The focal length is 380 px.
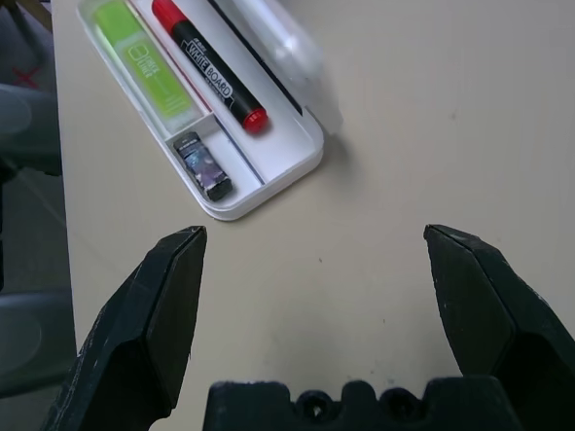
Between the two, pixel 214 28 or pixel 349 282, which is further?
pixel 214 28

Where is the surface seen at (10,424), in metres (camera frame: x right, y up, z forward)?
(-0.619, -0.467, 0.843)

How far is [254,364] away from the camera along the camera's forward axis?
0.682ft

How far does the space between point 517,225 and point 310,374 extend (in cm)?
15.3

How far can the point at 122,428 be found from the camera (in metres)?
0.074

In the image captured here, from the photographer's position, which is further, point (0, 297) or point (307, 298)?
point (0, 297)

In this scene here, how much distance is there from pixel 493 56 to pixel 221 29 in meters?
0.196

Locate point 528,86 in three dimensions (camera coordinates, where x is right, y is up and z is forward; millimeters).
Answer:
(166, 89, 263)

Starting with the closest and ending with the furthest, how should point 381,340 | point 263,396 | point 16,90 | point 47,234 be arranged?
point 263,396, point 381,340, point 16,90, point 47,234

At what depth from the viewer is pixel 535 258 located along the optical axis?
226 mm

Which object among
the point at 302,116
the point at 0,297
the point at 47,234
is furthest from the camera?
the point at 47,234

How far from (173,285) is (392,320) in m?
0.157

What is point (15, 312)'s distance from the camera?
13.63 inches

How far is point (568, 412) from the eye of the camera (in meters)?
0.067

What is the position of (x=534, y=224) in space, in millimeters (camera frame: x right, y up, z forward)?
(151, -5, 233)

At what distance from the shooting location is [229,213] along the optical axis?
0.764 ft

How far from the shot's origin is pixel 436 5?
28.6cm

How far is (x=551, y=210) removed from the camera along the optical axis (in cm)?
23.5

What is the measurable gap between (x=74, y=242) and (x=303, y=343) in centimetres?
14.9

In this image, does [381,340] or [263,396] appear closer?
[263,396]

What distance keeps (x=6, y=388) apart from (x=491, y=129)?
17.22 inches

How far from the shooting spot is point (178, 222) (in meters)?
0.235

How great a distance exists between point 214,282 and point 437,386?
0.576ft
